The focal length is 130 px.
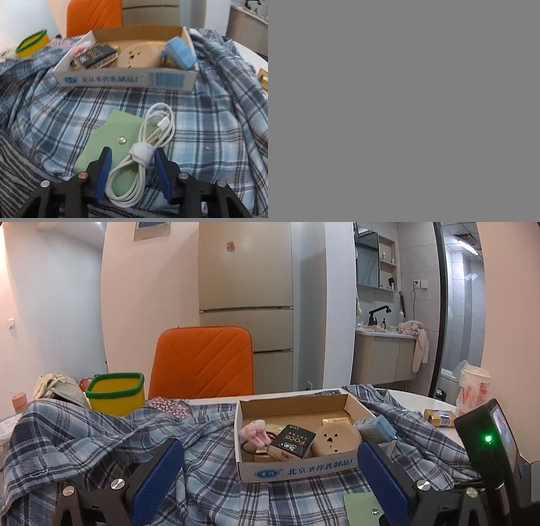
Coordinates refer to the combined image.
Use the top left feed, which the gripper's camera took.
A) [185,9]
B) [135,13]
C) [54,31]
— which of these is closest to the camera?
[135,13]

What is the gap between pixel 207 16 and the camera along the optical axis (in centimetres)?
77.1

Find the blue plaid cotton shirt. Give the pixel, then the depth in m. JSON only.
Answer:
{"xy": [218, 122], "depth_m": 0.143}

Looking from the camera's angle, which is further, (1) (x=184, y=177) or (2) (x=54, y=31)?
(2) (x=54, y=31)

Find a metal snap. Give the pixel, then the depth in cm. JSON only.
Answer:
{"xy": [122, 140], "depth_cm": 14.3}

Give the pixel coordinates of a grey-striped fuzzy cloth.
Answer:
[5, 165]

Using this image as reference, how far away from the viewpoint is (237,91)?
0.150 m

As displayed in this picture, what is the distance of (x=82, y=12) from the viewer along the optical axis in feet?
1.448

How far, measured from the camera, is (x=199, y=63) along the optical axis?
21.6cm

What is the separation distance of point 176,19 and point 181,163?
1.069 m

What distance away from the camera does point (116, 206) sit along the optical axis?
0.304ft

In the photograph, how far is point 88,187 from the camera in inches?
2.55

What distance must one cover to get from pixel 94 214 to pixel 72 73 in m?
0.198

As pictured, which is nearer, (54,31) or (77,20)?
(77,20)

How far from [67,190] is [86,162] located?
2.78 inches

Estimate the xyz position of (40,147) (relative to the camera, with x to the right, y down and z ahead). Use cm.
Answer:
(-13.1, 5.2, 14.2)

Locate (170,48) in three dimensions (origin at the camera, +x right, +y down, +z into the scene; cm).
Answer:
(4.4, -7.4, 14.4)

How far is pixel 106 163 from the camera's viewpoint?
94mm

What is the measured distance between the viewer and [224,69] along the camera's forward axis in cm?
17.1

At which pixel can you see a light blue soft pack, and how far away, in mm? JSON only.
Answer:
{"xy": [180, 53], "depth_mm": 141}

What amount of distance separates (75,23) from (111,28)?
1.227 feet
